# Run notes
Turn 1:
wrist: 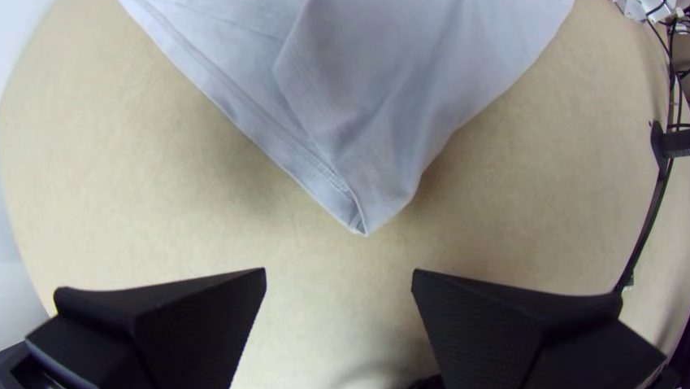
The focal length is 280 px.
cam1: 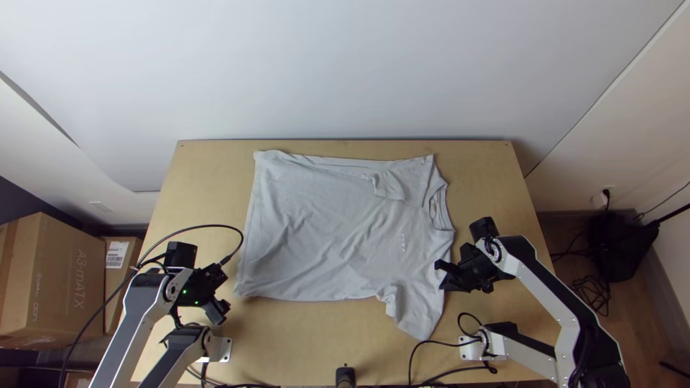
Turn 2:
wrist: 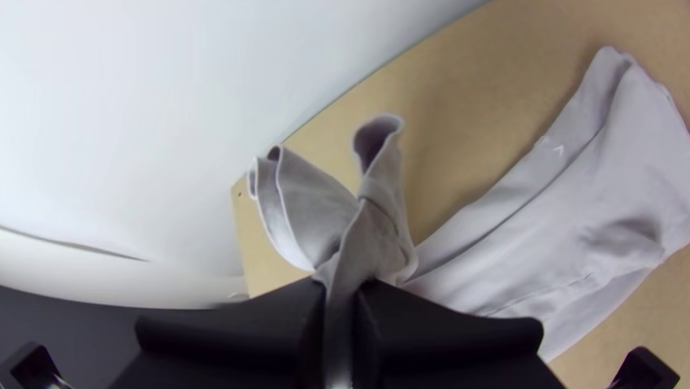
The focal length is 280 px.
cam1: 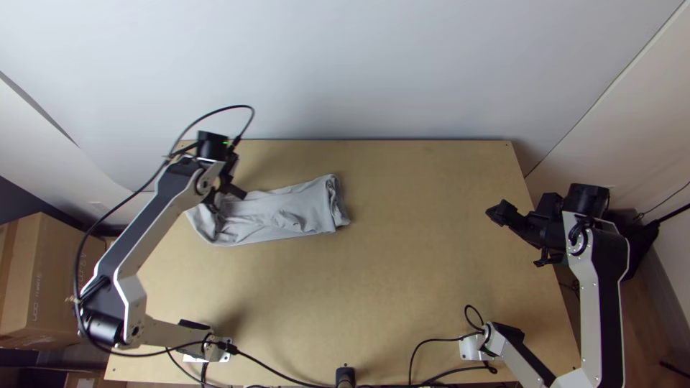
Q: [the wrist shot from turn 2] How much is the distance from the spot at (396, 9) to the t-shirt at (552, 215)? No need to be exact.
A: 12 inches.
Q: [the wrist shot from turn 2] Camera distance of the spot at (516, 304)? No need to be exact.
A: 8 inches.
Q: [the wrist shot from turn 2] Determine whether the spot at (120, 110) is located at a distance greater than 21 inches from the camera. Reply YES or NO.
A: NO.
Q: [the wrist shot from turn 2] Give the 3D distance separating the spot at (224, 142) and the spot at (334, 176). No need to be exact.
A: 7 inches.
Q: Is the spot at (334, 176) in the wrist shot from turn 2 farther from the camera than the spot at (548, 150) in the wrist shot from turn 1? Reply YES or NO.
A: YES.
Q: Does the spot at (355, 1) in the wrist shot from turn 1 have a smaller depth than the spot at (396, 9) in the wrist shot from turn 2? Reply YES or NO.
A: YES.
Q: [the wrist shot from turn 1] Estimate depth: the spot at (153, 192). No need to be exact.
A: 6 inches.
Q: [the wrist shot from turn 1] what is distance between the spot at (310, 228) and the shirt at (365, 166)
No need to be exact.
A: 2 inches.
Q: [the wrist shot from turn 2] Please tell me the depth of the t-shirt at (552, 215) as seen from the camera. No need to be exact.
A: 8 inches.
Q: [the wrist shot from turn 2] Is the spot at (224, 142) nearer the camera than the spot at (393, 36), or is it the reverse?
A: The spot at (393, 36).
